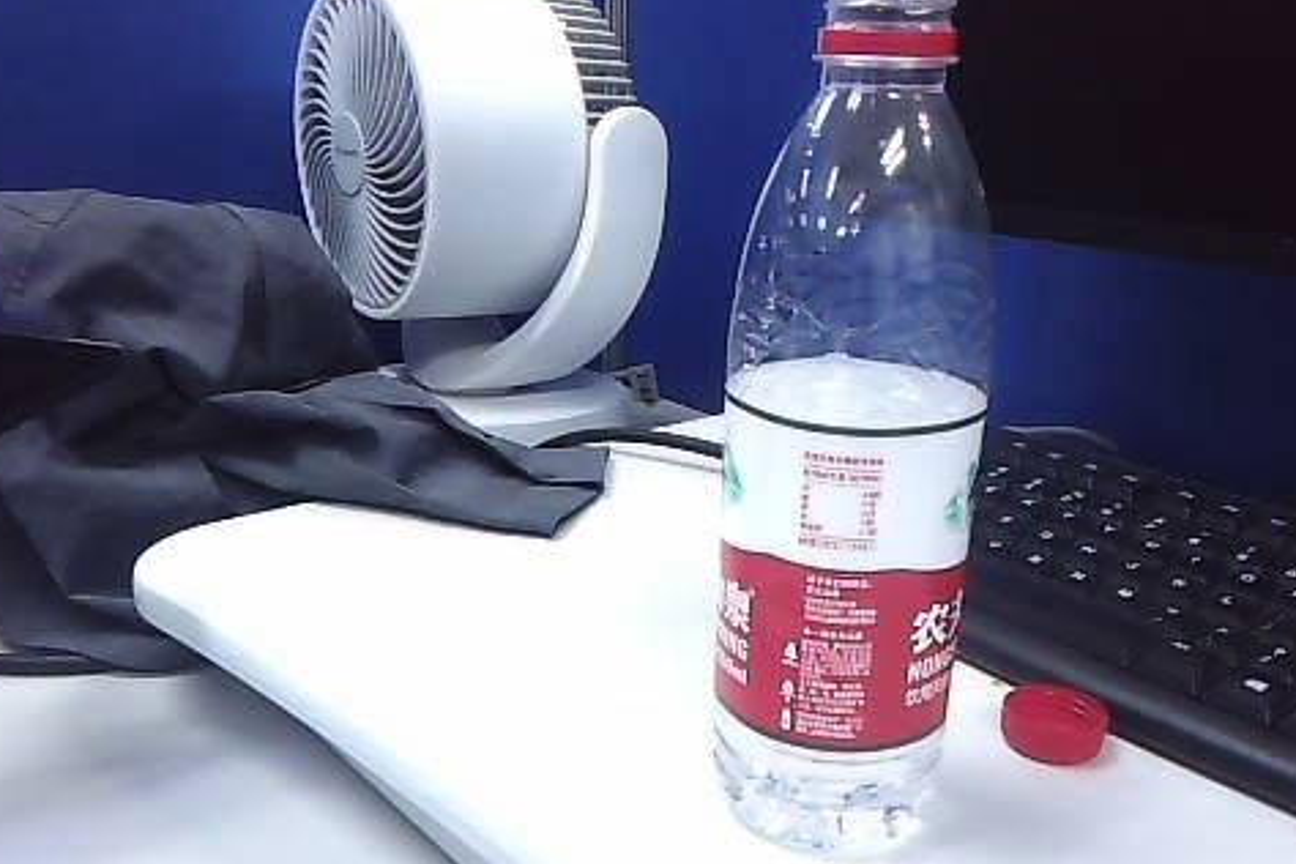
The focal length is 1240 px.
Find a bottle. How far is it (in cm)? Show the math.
Position in the image: (862, 313)
Edge pixels: (724, 402), (983, 421)
Apparent size = sqrt((983 - 724)^2 + (421 - 402)^2) = 260 px
Real size ≈ 6.4 cm
Depth = focal length * real size / apparent size = 1240 * 6.4 / 260 = 30.5 cm
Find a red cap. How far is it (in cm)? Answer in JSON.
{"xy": [1056, 723], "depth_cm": 39.5}
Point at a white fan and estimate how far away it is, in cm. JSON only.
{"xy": [479, 154], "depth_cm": 67.2}
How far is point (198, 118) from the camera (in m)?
0.79
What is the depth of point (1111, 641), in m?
0.43
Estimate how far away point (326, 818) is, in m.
0.44
